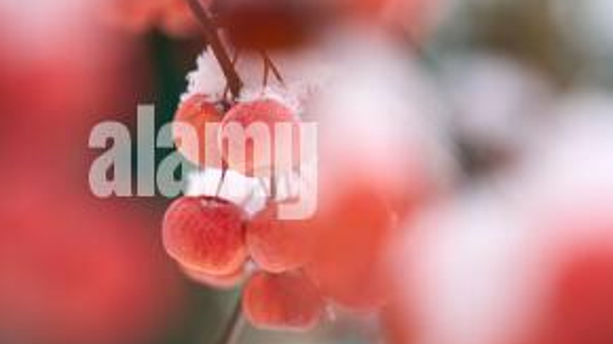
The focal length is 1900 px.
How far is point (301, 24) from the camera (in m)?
0.413
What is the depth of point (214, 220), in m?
0.403
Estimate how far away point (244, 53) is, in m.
0.401
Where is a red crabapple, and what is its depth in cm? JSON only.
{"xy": [206, 235], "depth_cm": 40.3}
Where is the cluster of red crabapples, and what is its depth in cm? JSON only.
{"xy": [231, 226], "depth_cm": 40.2}
